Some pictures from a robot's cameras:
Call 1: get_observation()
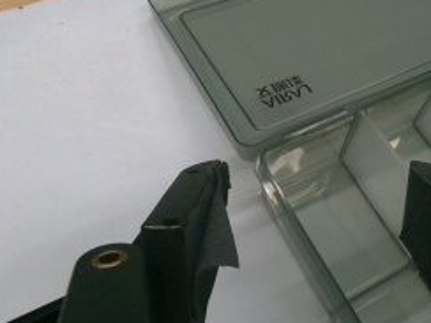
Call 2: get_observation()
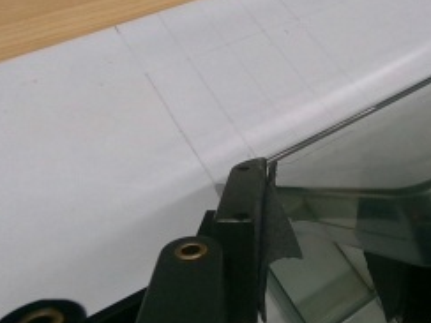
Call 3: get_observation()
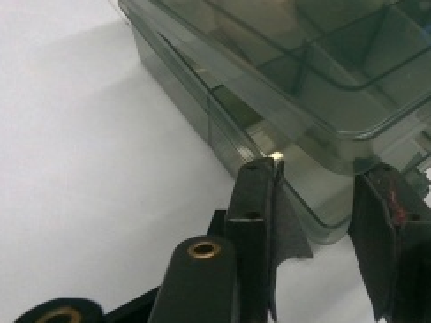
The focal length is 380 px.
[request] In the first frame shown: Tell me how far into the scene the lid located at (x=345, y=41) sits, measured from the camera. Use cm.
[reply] 23.1
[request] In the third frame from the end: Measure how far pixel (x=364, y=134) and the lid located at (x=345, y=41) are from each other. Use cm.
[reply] 9.7
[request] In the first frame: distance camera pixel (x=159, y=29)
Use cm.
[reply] 24.4
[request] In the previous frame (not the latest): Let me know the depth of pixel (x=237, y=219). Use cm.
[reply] 8.3
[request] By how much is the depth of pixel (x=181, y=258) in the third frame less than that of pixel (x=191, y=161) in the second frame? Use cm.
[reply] 16.3
